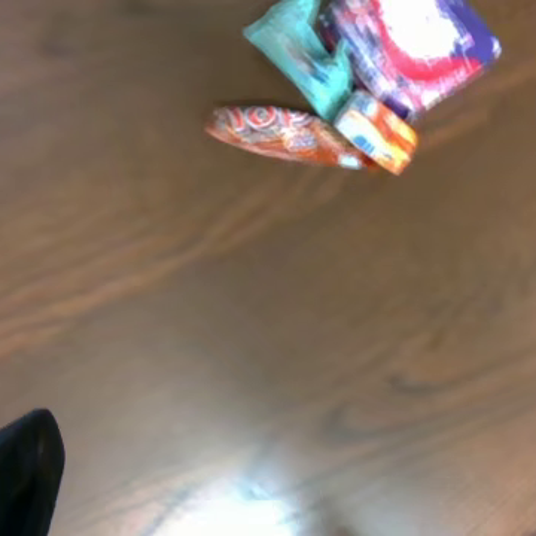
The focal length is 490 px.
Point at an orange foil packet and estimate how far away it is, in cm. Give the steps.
Location: (277, 133)
Edge pixels: (210, 121), (354, 146)
Size in the image = sqrt((354 - 210)**2 + (146 - 121)**2) = 146 px
Physical size ~ 13.8 cm
Distance from the camera = focal length * physical size / size in the image = 490 * 13.8 / 146 = 46.3 cm
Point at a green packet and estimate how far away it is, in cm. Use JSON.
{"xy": [282, 34], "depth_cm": 45.4}
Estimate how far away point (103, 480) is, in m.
0.432
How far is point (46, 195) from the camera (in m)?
0.462
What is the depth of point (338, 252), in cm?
47.7
